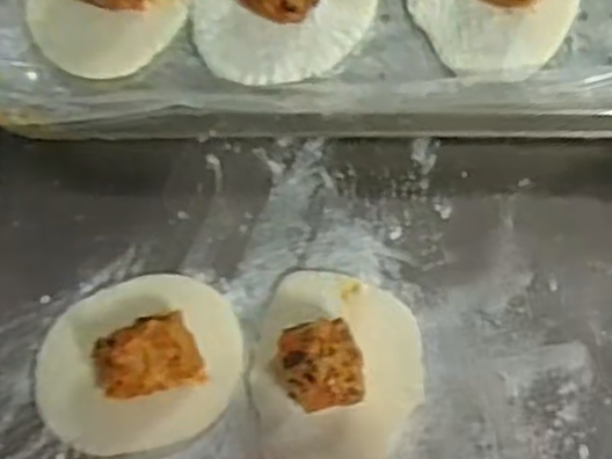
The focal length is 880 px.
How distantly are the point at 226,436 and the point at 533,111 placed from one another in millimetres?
222

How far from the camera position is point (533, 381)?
0.436m

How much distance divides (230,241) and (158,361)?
0.261 ft

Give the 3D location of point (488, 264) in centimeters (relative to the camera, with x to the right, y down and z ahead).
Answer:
(9.6, 1.9, 45.5)

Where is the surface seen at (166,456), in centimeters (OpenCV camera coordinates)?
(-6.8, 11.1, 43.3)

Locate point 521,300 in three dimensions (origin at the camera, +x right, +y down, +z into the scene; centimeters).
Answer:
(11.2, 3.7, 44.9)

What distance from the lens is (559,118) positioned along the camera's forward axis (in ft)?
1.400

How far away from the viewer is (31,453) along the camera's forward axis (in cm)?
43.5

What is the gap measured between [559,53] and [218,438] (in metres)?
0.261

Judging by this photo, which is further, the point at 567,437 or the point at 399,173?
the point at 399,173

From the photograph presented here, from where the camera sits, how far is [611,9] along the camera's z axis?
1.479 ft

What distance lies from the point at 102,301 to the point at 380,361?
5.71 inches

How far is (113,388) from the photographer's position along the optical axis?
0.420 metres

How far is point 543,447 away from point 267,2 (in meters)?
0.259

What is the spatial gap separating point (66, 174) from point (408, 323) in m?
0.202

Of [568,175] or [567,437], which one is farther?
[568,175]

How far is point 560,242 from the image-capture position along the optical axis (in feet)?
1.498

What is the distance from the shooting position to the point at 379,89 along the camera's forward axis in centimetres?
42.7

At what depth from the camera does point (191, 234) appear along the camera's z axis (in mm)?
469

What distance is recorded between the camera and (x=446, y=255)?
1.500ft
